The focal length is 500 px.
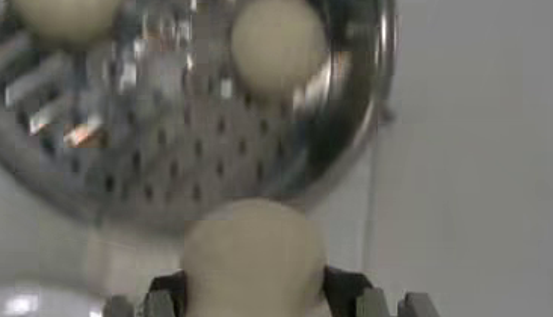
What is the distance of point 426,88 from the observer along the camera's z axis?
640mm

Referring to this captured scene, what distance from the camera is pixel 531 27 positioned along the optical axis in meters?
0.74

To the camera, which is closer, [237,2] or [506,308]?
[237,2]

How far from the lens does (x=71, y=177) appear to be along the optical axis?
31.2 centimetres

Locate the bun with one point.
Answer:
[253,260]

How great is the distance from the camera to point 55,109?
31.2 centimetres

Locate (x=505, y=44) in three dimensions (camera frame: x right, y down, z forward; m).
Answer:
(0.316, -0.158, 0.720)

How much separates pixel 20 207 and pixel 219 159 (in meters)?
0.20

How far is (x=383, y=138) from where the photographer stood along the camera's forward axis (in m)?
0.61

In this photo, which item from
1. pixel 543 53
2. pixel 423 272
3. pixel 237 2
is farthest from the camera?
pixel 543 53

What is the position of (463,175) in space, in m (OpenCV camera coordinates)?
(0.236, 0.022, 0.654)

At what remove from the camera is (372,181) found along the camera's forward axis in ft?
1.97

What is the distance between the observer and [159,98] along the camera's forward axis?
346 mm

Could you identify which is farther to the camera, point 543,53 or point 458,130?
point 543,53

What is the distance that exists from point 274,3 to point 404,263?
35.5 centimetres

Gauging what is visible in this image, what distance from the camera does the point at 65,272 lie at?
0.44 meters

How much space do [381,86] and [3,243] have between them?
0.34m

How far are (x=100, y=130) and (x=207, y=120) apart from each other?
0.253ft
